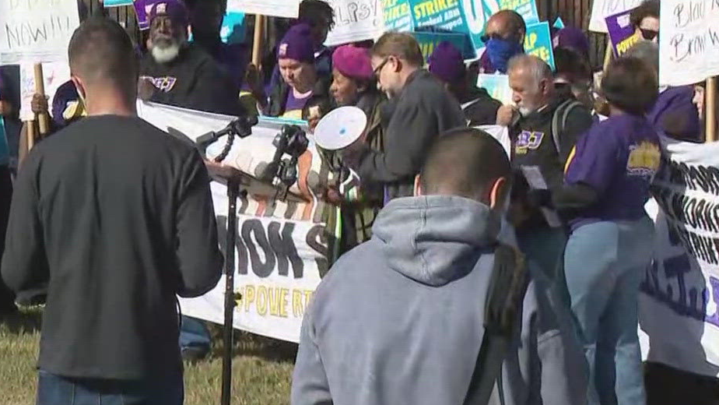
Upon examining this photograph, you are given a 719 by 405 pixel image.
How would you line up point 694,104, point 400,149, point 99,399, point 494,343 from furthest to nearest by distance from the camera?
point 694,104
point 400,149
point 99,399
point 494,343

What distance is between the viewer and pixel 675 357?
340 inches

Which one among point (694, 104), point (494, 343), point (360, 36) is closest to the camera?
point (494, 343)

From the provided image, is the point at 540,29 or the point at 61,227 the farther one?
the point at 540,29

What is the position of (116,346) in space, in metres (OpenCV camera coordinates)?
(-0.70, 0.42, 4.74)

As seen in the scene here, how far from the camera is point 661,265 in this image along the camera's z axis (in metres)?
8.80

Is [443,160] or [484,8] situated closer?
[443,160]

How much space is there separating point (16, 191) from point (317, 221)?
4486 millimetres

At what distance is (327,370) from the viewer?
3.53 metres

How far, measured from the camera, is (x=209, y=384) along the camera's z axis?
932cm

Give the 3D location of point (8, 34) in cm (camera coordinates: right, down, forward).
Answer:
(-270, -129, 1258)

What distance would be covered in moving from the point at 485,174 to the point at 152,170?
5.02 ft

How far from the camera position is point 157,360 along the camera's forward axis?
15.8 feet

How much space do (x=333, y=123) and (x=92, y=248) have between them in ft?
10.8

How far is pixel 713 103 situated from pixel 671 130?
0.57m

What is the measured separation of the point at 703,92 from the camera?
9583 mm

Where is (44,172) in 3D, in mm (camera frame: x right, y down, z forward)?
(-935, -90, 4874)

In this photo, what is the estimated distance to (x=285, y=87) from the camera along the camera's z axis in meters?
11.2

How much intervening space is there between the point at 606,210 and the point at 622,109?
1.65ft

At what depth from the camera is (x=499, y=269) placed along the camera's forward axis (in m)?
3.39

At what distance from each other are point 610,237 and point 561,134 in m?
0.56

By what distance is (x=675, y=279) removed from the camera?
28.5ft

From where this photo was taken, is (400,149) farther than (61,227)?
Yes
